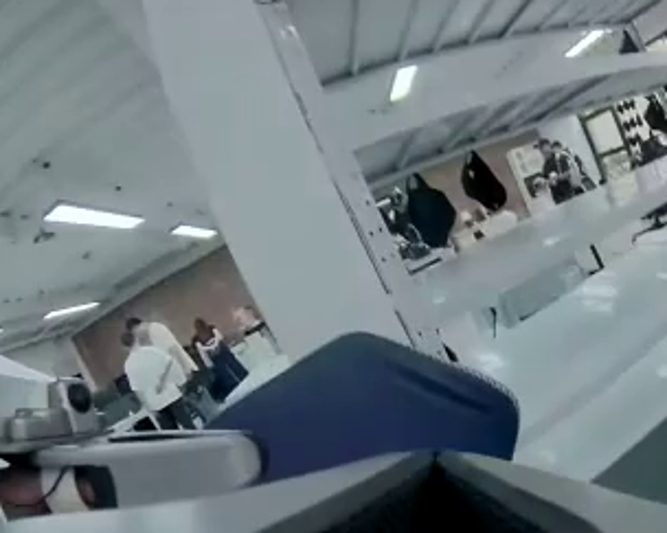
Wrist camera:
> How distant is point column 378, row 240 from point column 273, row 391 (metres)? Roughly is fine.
0.40
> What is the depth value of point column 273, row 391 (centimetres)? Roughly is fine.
40
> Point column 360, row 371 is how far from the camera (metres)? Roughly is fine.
0.42
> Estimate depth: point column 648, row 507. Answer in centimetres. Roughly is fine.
4
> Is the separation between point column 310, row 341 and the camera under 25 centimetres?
No.
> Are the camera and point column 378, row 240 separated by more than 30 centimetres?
Yes.
